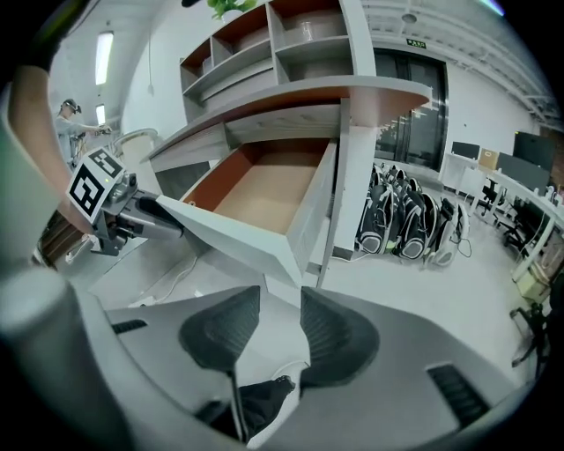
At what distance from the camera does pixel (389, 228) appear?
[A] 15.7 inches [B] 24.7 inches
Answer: B
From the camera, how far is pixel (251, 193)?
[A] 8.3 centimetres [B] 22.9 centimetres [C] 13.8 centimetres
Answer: B
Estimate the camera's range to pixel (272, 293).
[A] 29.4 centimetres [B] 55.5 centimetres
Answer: B
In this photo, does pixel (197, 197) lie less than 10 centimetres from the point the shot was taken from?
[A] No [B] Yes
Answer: A
